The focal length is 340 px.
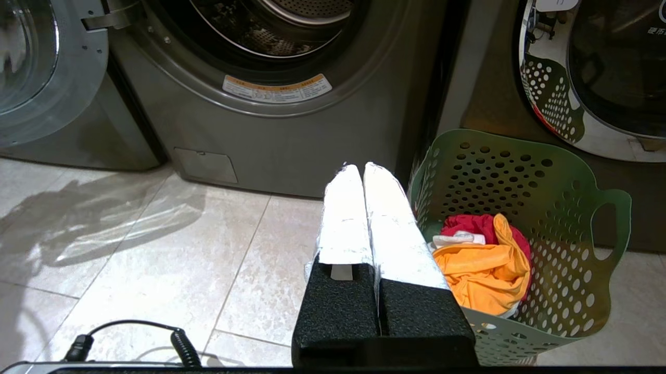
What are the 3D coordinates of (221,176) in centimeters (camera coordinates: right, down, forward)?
(-32.6, -3.3, 97.5)

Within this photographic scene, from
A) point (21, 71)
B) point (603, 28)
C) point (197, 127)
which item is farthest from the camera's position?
point (197, 127)

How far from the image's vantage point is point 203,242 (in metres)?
0.903

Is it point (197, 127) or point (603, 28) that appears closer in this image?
point (603, 28)

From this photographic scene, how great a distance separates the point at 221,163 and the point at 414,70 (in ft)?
1.864

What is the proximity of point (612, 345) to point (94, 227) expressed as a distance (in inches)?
51.65

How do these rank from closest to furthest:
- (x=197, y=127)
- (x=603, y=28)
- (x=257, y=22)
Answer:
(x=603, y=28), (x=197, y=127), (x=257, y=22)

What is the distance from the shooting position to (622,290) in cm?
79.1

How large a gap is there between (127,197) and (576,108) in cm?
114.3

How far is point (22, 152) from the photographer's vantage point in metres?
1.068

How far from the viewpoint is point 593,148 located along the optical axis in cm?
62.5

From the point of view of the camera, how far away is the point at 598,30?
1.610 ft

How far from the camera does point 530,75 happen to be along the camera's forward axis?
556 millimetres

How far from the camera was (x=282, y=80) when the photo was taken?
74.1cm

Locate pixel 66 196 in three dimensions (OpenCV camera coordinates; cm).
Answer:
(-82.1, 2.6, 102.2)

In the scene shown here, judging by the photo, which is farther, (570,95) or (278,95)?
(278,95)

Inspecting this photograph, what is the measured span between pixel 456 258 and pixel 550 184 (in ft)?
0.811

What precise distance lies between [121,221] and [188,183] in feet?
0.683

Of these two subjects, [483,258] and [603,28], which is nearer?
[603,28]

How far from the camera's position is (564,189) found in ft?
2.152

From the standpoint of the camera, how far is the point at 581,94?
563 millimetres

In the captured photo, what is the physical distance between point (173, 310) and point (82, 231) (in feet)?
1.308

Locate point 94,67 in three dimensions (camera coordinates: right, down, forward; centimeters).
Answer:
(-47.1, -23.7, 65.6)
